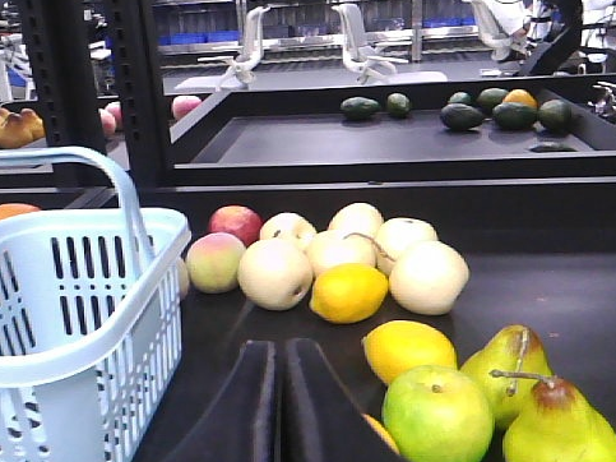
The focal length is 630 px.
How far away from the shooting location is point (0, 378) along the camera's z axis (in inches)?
14.42

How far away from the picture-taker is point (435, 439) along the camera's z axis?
0.45m

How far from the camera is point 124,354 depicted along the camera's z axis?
1.499ft

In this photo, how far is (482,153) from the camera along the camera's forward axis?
1274 mm

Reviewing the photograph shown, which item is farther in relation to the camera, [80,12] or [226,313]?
[80,12]

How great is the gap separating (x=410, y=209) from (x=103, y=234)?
18.35 inches

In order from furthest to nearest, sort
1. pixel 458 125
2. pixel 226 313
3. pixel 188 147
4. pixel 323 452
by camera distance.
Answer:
pixel 458 125
pixel 188 147
pixel 226 313
pixel 323 452

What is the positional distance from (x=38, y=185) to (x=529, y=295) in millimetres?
823

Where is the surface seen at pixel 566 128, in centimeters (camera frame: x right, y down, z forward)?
(55.1, -22.0, 138.7)

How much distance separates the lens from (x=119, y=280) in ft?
2.08

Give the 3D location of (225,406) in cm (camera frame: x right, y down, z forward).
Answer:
(-1.2, 2.5, 9.0)

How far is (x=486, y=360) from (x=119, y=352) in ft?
0.93

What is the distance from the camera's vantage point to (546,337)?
2.147 feet

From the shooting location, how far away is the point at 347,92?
1690mm

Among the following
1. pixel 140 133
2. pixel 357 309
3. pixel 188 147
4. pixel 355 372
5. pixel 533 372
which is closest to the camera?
pixel 533 372

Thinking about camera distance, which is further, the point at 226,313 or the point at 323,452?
the point at 226,313

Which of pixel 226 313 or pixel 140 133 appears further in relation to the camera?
pixel 140 133

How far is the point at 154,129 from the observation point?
3.176 feet

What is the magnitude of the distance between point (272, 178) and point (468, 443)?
65.7cm

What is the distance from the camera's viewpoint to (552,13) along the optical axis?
2475mm

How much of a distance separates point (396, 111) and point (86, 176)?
33.83 inches

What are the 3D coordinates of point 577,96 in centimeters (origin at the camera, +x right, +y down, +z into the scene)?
(67.3, -33.8, 163.2)

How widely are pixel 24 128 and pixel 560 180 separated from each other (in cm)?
122.7
